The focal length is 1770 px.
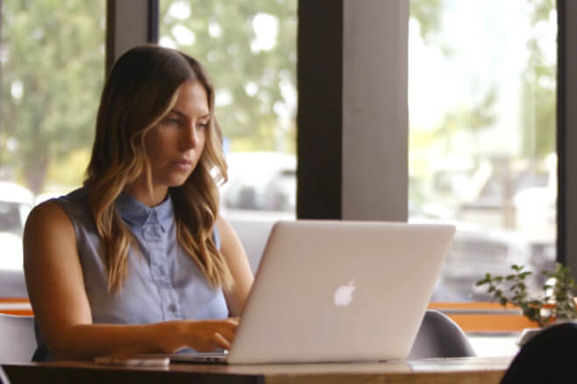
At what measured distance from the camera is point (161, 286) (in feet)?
14.6

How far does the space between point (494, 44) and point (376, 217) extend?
359 cm

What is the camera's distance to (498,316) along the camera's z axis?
7367 millimetres

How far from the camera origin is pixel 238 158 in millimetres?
9039

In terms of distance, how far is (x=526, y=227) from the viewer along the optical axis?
28.0 ft

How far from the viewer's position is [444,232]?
3.42 m

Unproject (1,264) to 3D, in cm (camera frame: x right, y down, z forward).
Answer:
(-146, 37, 902)

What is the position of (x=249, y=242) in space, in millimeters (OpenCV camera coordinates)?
(-182, 235, 8266)

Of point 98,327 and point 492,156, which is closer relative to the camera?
point 98,327

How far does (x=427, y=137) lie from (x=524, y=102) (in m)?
0.51

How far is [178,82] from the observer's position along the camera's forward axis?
14.7ft

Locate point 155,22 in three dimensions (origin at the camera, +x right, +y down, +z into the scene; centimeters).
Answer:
(-63, -81, 846)

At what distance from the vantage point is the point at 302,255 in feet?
10.2

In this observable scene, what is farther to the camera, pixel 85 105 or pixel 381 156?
pixel 85 105

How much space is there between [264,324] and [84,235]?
1.24 metres

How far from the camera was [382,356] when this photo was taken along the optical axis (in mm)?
3484

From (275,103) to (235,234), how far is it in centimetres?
378

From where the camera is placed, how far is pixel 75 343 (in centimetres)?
380

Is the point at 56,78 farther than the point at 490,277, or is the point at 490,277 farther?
the point at 56,78

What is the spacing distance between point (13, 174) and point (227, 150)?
5.02 feet

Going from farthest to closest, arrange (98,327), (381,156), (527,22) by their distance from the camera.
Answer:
(527,22) > (381,156) > (98,327)

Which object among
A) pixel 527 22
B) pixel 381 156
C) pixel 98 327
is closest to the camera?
pixel 98 327

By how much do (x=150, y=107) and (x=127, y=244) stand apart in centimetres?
35
